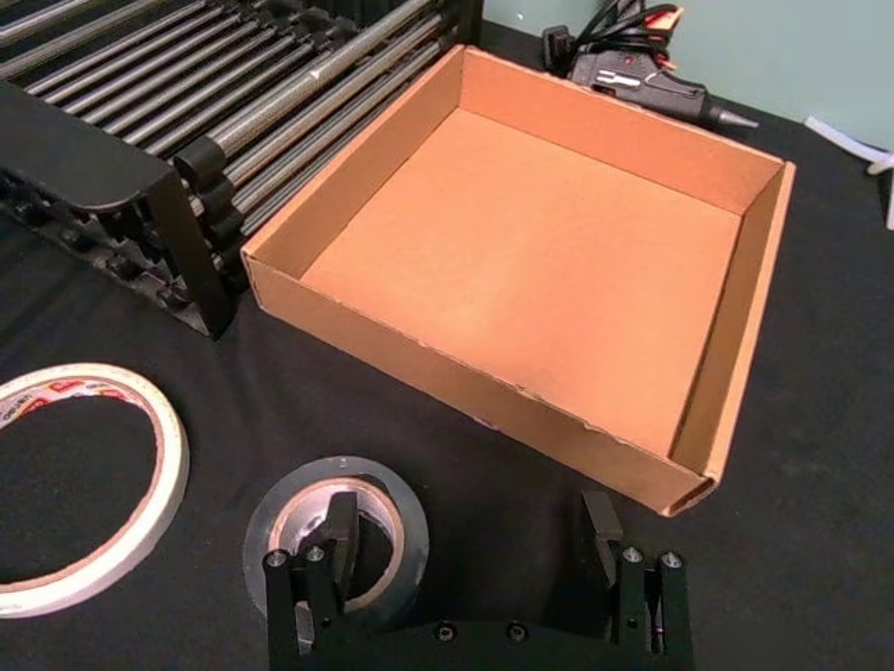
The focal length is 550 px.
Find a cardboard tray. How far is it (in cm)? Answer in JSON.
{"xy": [548, 252], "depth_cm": 29.0}
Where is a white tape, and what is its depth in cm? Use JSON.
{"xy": [50, 593], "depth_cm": 17.5}
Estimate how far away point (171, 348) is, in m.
0.242
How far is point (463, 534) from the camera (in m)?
0.206
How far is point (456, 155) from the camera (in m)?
0.329
